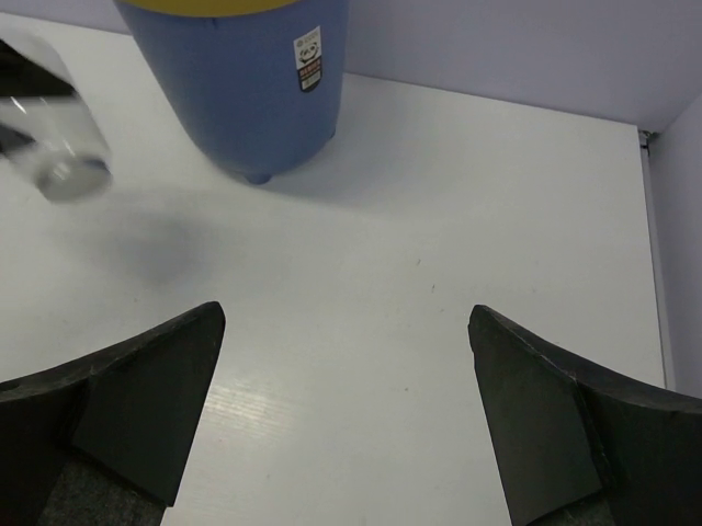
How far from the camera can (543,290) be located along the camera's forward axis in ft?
1.650

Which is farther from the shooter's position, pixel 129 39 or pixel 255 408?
pixel 129 39

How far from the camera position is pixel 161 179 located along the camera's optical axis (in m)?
0.550

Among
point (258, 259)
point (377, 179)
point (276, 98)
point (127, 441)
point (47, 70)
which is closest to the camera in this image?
point (127, 441)

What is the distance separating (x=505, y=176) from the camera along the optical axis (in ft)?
1.881

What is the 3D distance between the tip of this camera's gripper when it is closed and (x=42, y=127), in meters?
0.313

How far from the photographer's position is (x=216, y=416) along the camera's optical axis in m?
0.431

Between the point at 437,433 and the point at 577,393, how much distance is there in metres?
0.389

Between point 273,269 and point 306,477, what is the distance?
0.224 metres

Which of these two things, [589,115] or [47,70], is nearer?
[47,70]

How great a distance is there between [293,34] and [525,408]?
0.358m

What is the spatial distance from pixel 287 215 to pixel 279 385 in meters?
0.206

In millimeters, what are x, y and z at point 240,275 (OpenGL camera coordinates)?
(-139, -18, -497)

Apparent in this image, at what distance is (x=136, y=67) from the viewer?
2.086 feet

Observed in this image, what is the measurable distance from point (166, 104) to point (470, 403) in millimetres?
560

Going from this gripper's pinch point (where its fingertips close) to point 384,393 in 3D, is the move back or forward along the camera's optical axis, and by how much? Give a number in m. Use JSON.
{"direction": "forward", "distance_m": 0.297}

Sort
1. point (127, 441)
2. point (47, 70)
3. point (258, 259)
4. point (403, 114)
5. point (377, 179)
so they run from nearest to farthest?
point (127, 441), point (47, 70), point (258, 259), point (377, 179), point (403, 114)

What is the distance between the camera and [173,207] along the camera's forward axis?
1.748 feet

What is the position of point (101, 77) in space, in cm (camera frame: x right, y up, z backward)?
(-38.0, 26.8, -62.4)

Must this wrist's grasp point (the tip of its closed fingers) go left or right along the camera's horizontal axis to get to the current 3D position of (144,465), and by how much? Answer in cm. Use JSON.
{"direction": "left", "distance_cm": 4.4}

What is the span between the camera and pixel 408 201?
0.550m

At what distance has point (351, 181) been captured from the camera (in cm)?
56.1

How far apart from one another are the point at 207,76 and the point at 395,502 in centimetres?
42.7

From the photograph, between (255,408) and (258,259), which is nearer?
(255,408)

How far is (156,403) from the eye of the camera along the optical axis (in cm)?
10.4

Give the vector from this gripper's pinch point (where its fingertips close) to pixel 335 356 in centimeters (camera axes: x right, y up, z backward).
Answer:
(-2.2, -8.5, -31.2)

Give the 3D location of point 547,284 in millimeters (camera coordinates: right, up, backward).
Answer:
(221, -29, -507)
